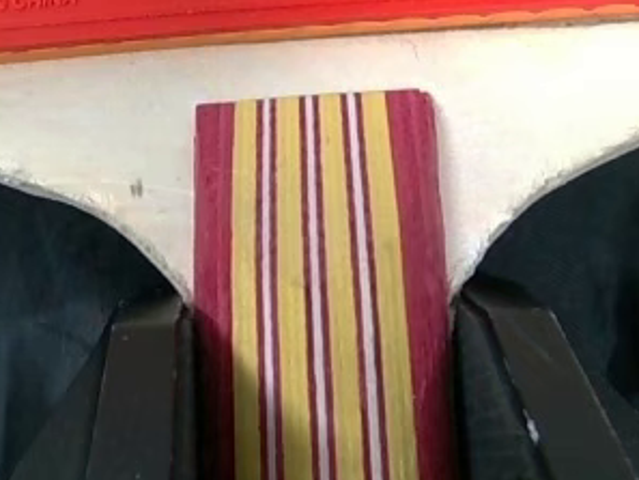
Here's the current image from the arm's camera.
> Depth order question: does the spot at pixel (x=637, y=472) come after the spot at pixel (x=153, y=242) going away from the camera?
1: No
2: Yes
1
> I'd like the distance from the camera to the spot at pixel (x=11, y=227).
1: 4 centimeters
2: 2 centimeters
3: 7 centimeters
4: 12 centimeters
4
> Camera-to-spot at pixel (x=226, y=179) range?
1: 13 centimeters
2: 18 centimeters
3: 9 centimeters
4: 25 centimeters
3
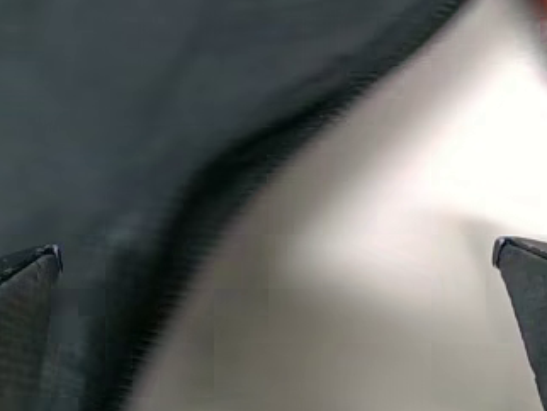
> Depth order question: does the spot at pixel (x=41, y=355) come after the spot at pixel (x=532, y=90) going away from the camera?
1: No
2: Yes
1
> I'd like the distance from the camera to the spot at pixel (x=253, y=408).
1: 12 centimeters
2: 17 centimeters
1
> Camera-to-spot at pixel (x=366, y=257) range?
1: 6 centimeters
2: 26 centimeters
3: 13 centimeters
3
